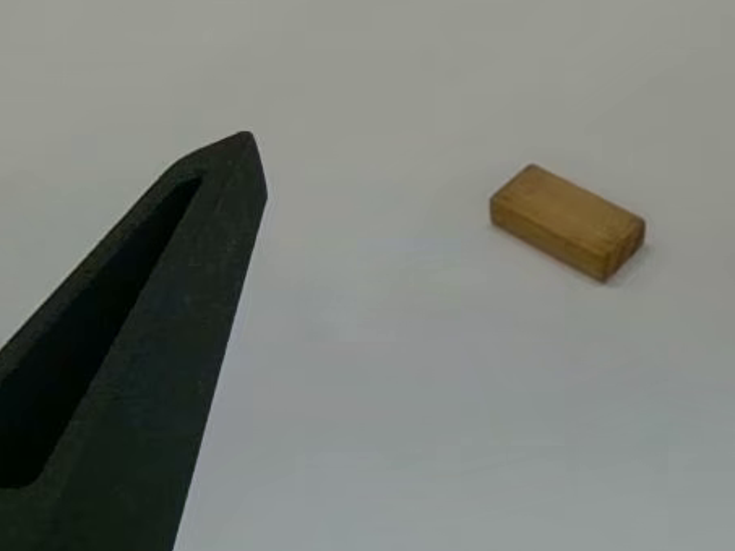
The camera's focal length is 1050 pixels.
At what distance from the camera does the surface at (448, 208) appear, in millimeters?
425 mm
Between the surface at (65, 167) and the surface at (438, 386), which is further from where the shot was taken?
the surface at (65, 167)
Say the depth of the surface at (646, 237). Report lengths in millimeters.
398 mm
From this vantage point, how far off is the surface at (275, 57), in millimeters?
523 mm
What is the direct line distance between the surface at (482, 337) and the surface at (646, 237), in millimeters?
80 mm
